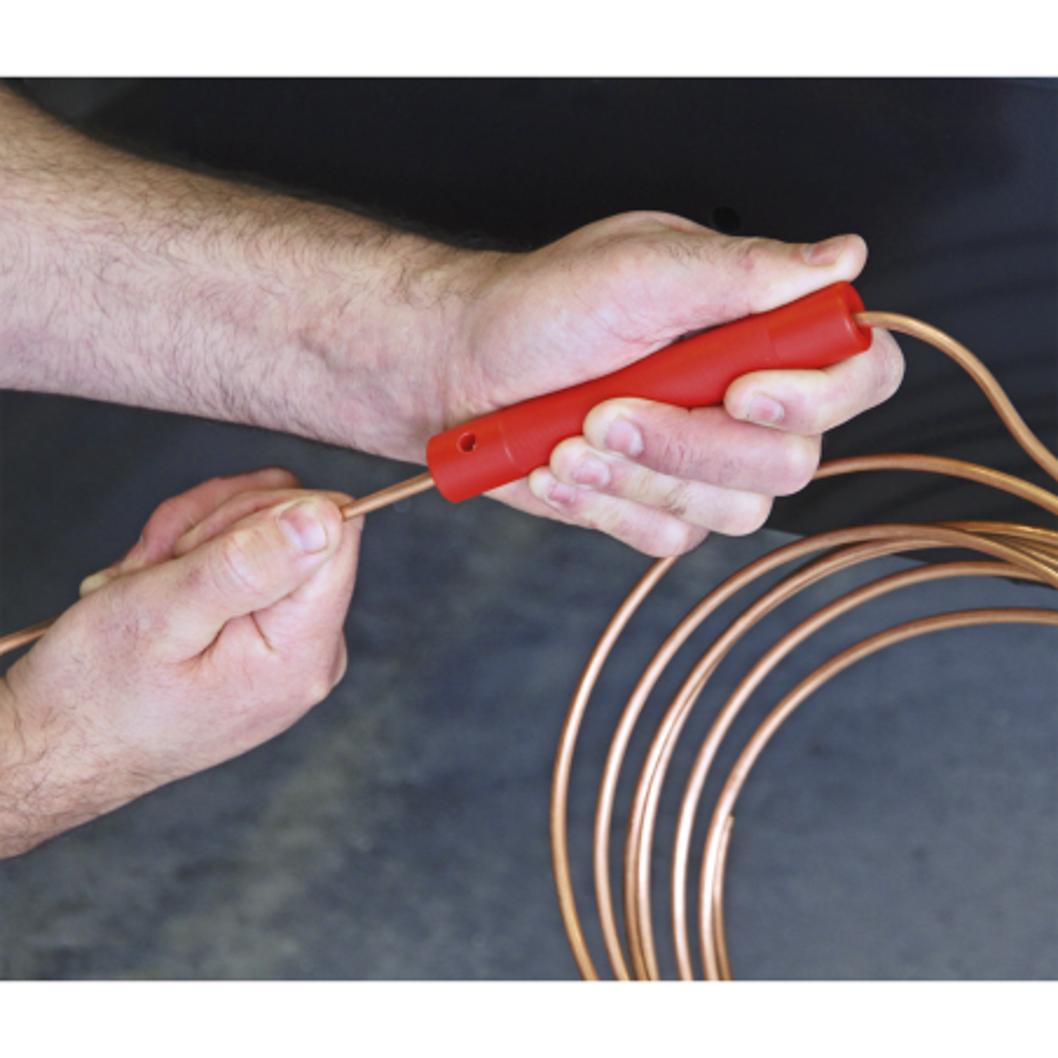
1. Work out how far the red tool located at (649, 382) is from the camera's viewpoint.
Looks like 45.5 centimetres.
